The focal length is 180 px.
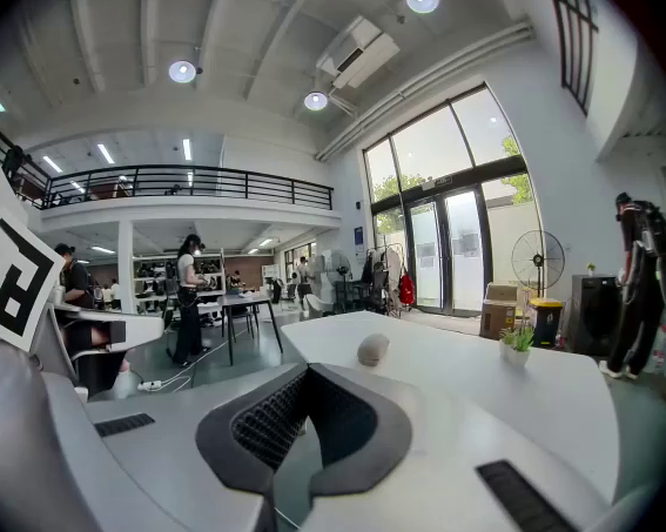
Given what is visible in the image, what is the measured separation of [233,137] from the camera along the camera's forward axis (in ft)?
11.50

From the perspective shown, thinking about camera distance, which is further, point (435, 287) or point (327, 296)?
point (327, 296)

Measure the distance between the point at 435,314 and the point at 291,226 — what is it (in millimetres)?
3914

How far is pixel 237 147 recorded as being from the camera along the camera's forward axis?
356.9 centimetres

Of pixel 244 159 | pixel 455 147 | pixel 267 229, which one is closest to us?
pixel 455 147

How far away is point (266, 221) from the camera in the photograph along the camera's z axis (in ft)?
12.10

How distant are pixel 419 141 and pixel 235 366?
517.8cm

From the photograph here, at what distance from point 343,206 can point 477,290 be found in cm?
373.3

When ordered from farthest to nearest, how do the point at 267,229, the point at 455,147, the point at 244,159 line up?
the point at 267,229 → the point at 244,159 → the point at 455,147

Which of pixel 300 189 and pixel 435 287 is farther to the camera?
pixel 300 189

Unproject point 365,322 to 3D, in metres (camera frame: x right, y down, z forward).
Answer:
(0.183, 0.306, 0.938)

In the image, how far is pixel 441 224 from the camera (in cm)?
327.2

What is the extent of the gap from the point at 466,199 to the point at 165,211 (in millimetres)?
5521

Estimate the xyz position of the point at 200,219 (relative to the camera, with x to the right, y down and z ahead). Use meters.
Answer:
(-2.503, -0.939, 2.800)

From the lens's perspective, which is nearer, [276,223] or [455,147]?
[455,147]

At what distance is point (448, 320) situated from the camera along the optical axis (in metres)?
2.92

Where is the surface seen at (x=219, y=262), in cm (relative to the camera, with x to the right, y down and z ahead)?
(-242.5, -9.9, 333.8)

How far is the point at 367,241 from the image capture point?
4285mm

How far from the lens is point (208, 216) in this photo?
9.419 feet

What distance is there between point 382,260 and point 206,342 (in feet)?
11.76

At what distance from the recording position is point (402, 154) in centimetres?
372.9

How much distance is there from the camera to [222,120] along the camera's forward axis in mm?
3216

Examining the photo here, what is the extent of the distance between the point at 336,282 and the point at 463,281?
290.6cm
